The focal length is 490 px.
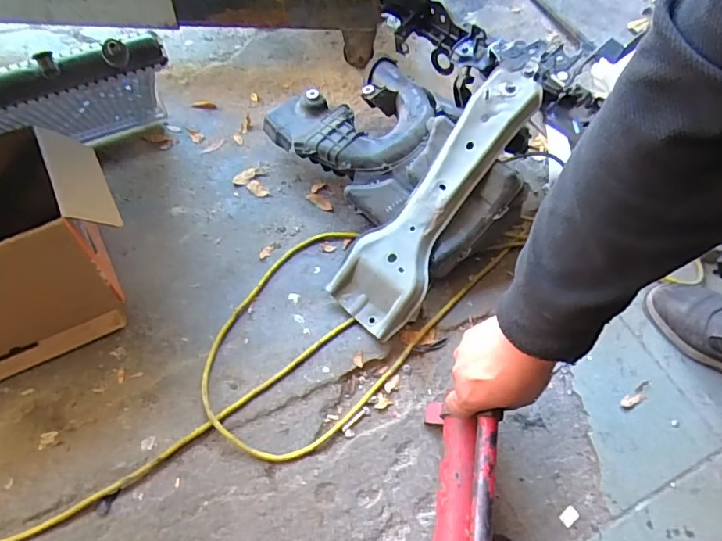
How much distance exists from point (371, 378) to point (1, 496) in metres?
0.464

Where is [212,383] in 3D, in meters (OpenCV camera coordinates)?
(-0.201, 0.153, 0.666)

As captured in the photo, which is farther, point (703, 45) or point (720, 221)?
point (720, 221)

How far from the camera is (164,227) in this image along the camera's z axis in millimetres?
807

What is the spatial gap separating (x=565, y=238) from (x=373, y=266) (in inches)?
13.57

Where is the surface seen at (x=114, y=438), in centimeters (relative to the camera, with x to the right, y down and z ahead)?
(-31.2, 21.3, 62.1)

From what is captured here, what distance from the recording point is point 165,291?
74.8 cm

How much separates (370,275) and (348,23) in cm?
52.9

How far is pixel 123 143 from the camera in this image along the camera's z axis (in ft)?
2.898

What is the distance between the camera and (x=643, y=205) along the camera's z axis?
0.335m

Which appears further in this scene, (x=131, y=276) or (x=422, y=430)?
(x=131, y=276)

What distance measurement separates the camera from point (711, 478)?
2.078 ft

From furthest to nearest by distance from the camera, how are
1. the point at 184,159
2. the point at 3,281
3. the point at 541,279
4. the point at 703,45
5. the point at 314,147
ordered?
the point at 184,159 > the point at 314,147 > the point at 3,281 > the point at 541,279 > the point at 703,45

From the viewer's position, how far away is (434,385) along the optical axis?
2.257ft

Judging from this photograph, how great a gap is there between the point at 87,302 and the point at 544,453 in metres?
0.640

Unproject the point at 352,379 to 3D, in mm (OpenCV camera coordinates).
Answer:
(-12, 151, 682)

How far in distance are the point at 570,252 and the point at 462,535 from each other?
33.0 centimetres

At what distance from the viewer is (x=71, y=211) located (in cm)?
57.2

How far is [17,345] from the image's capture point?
2.124ft

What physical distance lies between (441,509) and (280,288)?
38.5 centimetres

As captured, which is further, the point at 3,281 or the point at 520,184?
the point at 520,184

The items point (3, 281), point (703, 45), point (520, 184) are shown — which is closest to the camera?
point (703, 45)

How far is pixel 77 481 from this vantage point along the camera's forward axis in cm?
59.1
